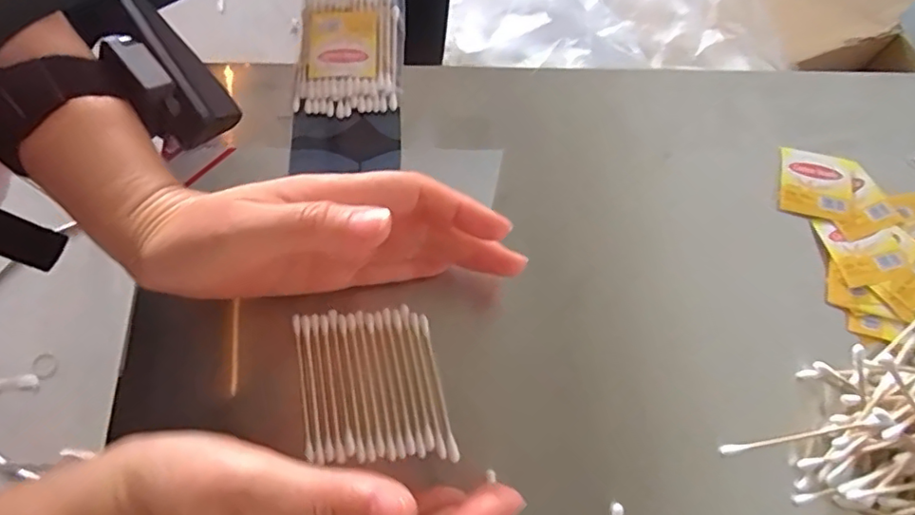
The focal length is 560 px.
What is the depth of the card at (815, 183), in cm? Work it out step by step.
Edges: (778, 183), (852, 183)
Physical span ~ 4.3 cm
Span in pixels = 852 - 778 = 74 px
Depth = focal length * physical span / span in pixels = 560 * 4.3 / 74 = 32.5 cm
